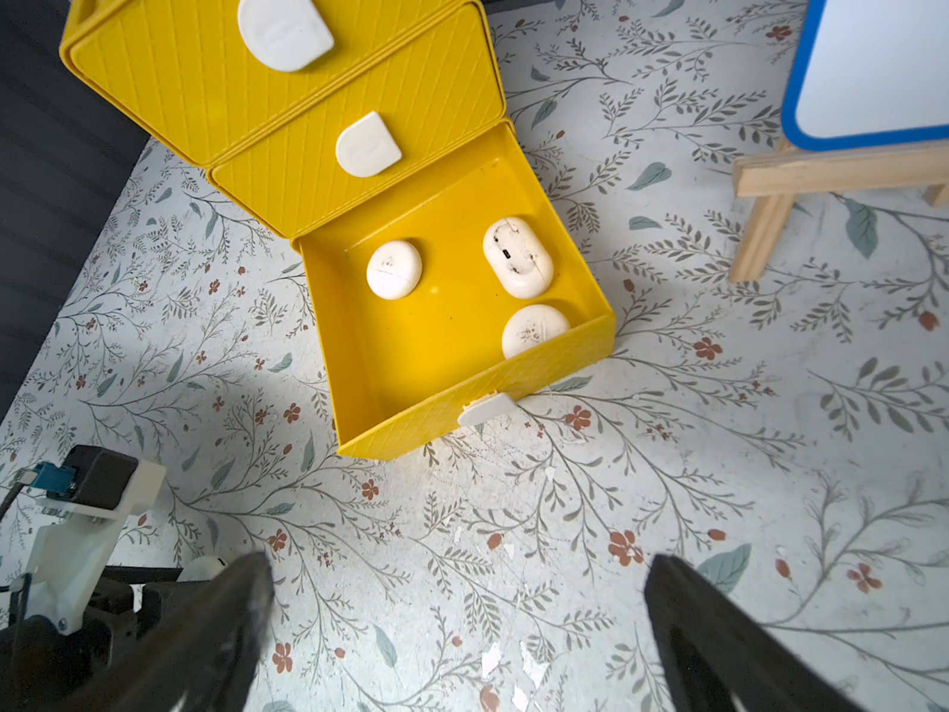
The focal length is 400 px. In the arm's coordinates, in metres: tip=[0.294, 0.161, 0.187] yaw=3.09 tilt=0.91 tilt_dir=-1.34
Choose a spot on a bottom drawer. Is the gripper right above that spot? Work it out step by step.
Bottom drawer: at (414, 357)
Where the gripper would land: (561, 548)
Offset right in the picture ≈ -0.106 m
Offset up in the picture ≈ 0.133 m
Picture right, in the arm's axes = (cos(yaw), sin(yaw)) = (cos(3.09), sin(3.09)) = (-0.999, 0.052)
Picture up, in the arm's axes = (-sin(yaw), cos(yaw)) = (-0.052, -0.999)
Move = offset right * picture right + offset up * picture up = -0.106 * (-0.999, 0.052) + 0.133 * (-0.052, -0.999) = (0.099, -0.138) m
Target = tip + move = (0.294, 0.161) + (0.099, -0.138) = (0.393, 0.023) m
Length of the move = sqrt(0.099^2 + (-0.138)^2) = 0.170 m
Lined up (within 0.02 m)? 0.170 >= 0.02, so no
